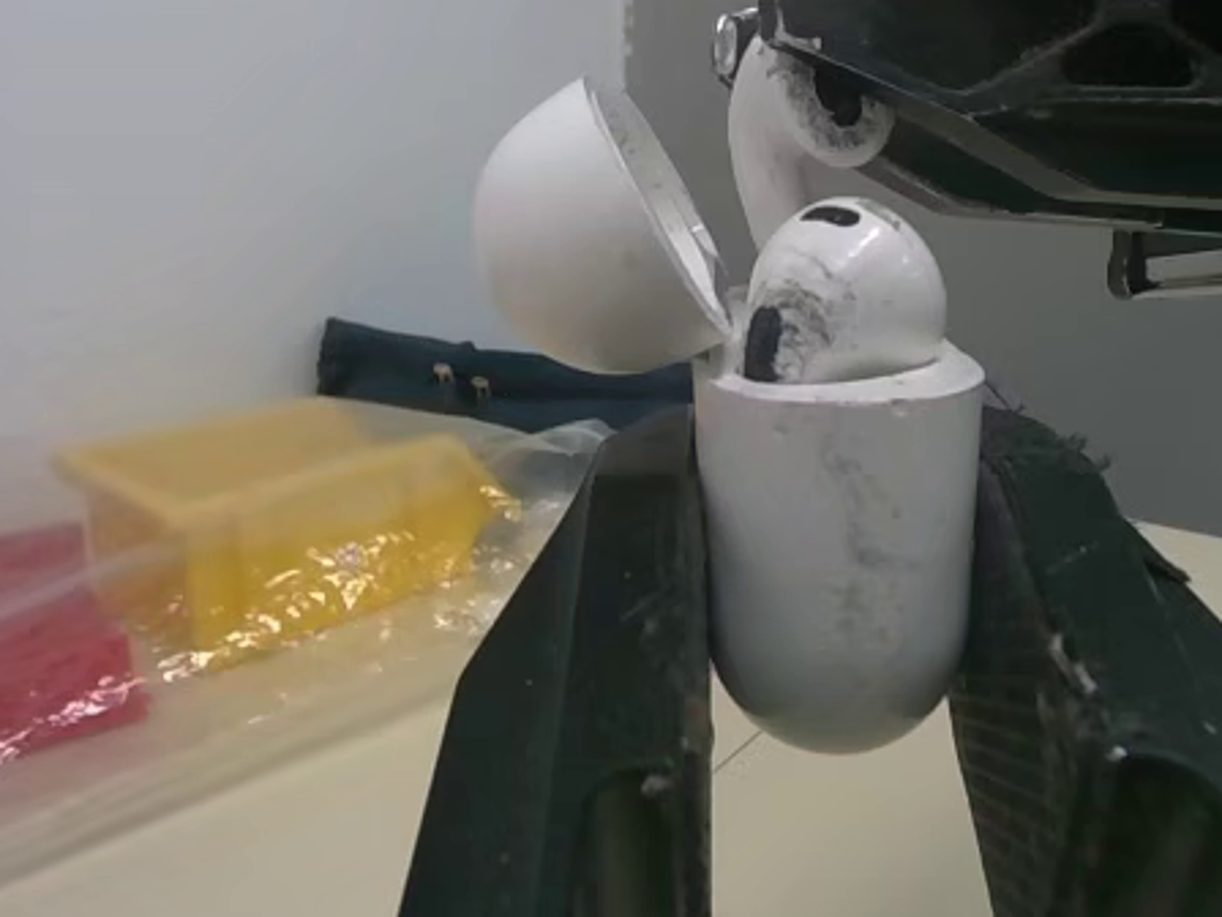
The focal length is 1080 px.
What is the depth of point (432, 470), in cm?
49.9
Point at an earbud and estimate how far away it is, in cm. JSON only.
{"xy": [846, 296], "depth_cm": 7.0}
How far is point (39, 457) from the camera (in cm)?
56.3
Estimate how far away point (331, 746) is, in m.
0.391
